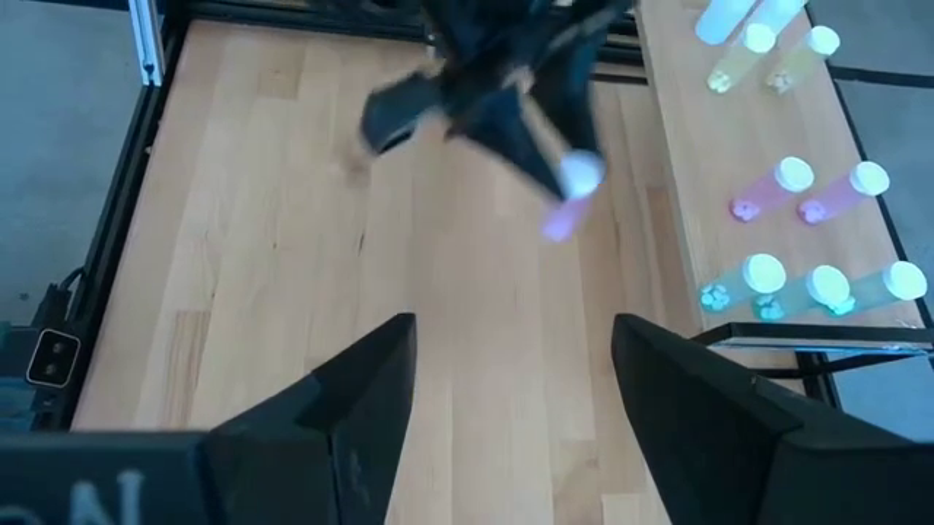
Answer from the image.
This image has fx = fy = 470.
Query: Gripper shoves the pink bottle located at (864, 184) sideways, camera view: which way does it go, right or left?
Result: Right
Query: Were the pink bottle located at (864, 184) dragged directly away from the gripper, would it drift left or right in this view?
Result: Right
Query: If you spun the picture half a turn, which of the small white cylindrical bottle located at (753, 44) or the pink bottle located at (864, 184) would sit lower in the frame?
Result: The small white cylindrical bottle
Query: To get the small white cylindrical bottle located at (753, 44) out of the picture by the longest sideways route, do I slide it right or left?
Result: Left
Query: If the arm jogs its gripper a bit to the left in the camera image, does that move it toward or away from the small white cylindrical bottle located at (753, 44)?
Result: Away from
